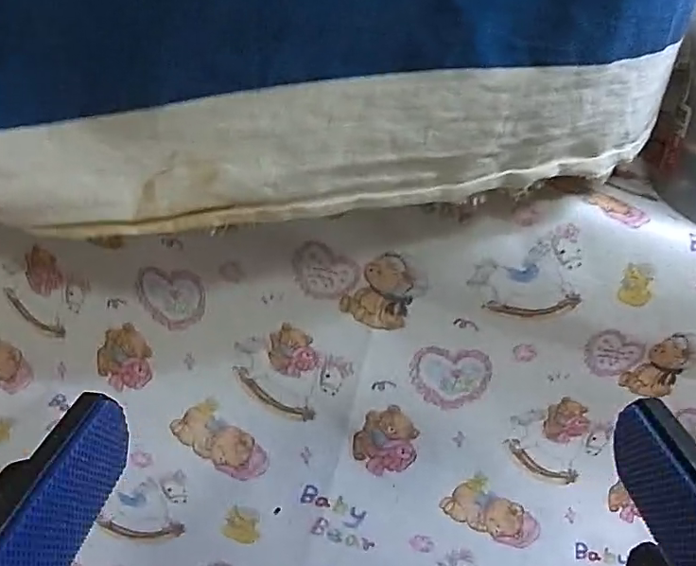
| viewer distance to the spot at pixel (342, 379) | 26.1 cm |
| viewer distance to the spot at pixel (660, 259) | 21.5 cm |
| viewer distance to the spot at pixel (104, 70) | 16.9 cm |
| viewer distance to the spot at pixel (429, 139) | 17.9 cm |
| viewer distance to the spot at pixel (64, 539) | 8.4 cm |
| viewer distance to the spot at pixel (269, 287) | 25.1 cm |
